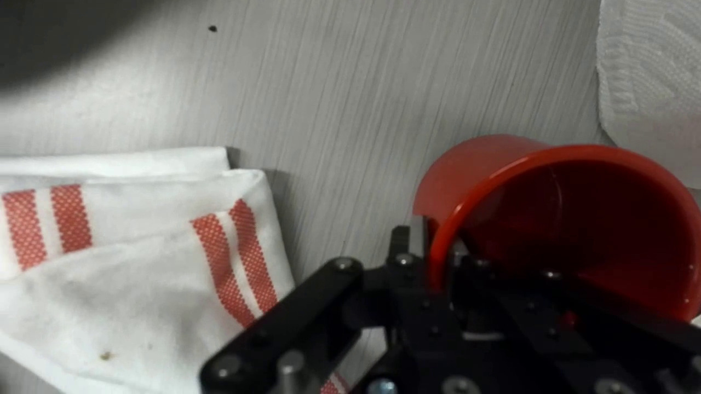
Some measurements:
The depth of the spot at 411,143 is 20.8 cm.
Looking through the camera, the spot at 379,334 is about 22.4 cm away.
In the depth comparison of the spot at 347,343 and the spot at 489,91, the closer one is the spot at 347,343.
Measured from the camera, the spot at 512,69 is 20.8 cm away.
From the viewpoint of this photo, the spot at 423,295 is 10.4 cm away.
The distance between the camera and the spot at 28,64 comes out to 18.0 cm.
